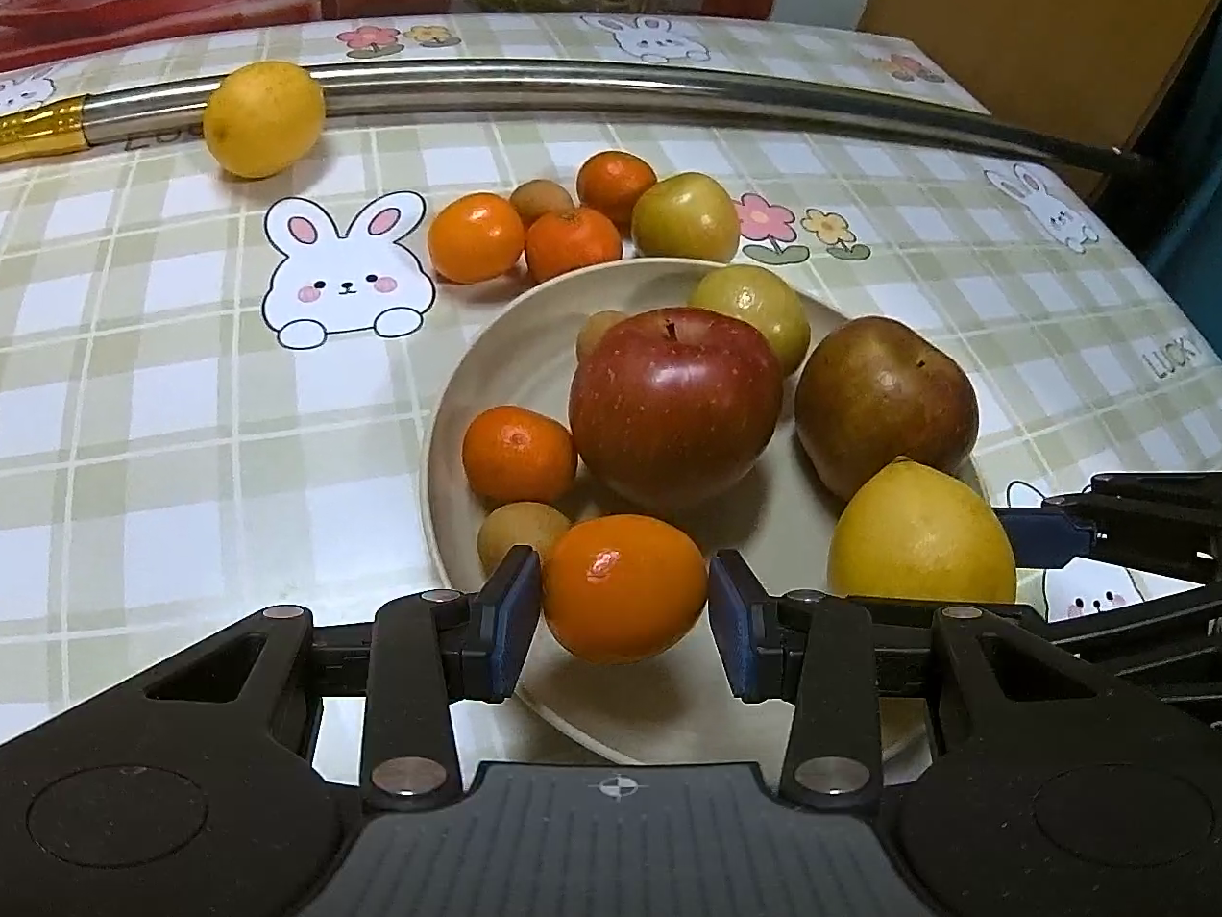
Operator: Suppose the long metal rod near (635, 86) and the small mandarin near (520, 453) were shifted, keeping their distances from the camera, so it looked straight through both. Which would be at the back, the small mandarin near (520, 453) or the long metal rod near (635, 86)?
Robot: The long metal rod
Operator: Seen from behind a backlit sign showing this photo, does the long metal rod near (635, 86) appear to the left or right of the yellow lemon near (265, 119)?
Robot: Left
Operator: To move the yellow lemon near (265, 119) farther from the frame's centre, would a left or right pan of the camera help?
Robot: Right
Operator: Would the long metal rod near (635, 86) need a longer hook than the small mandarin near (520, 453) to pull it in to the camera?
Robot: Yes
